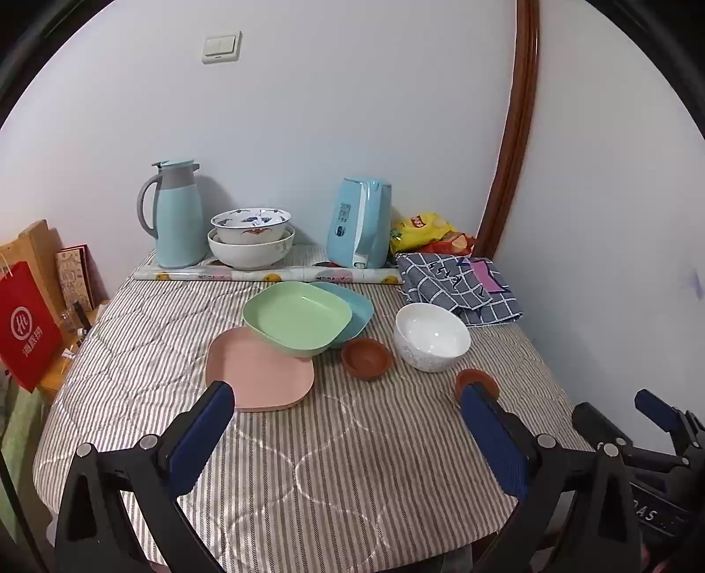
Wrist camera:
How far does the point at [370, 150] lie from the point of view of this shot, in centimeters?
59.5
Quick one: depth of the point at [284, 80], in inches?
17.8
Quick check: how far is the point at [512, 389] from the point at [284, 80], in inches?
31.0
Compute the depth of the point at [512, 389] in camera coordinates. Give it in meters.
0.379
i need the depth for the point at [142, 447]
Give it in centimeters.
5.7
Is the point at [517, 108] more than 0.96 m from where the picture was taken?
No
